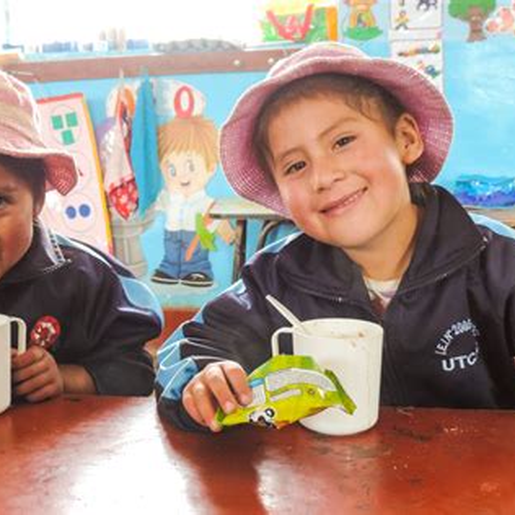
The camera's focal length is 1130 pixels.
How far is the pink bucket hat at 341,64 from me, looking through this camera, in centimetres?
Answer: around 133.6 centimetres
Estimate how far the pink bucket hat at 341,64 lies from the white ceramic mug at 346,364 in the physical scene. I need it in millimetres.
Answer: around 414 millimetres
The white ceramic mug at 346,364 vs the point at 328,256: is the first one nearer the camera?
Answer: yes
